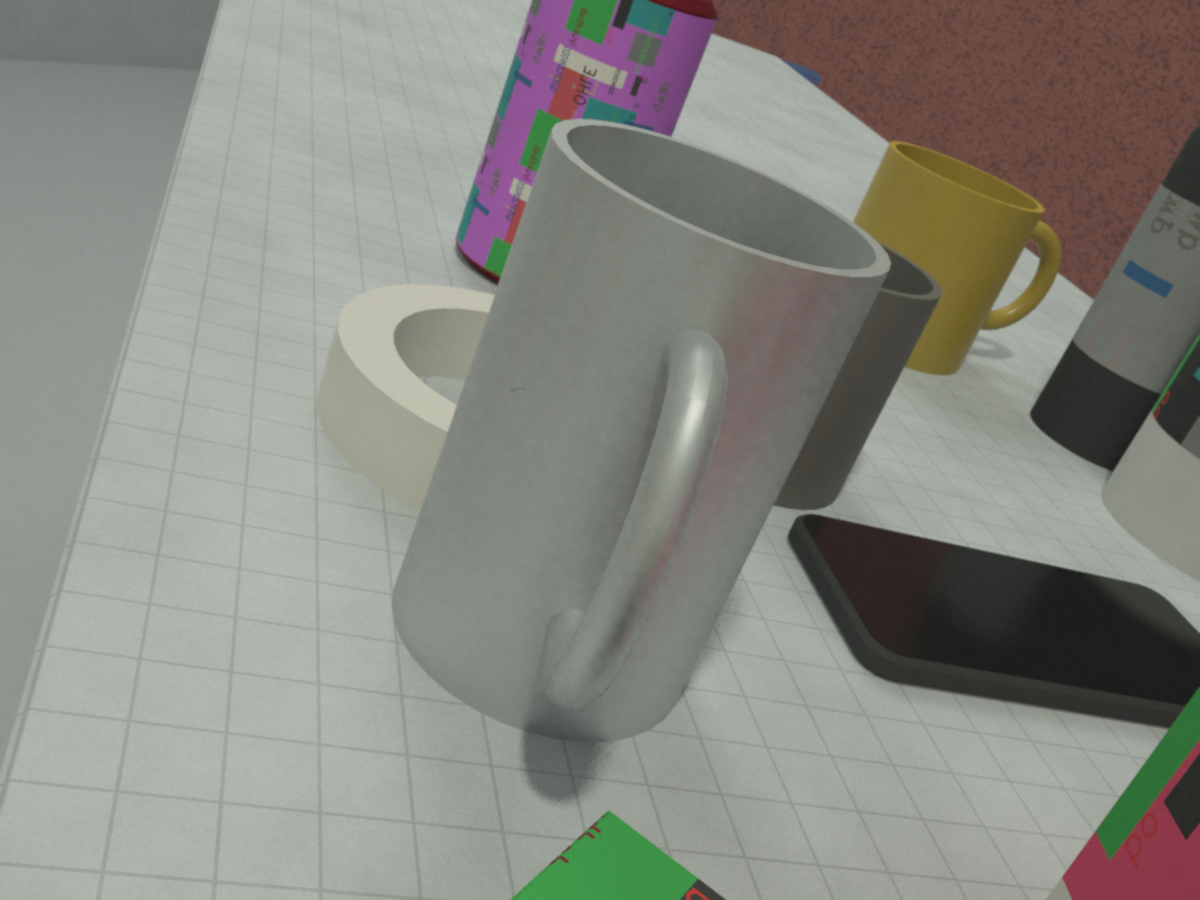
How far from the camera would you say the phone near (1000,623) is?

0.36 m

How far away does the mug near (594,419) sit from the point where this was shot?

0.23 m

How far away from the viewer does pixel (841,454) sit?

0.39 m

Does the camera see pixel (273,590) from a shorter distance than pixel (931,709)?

Yes

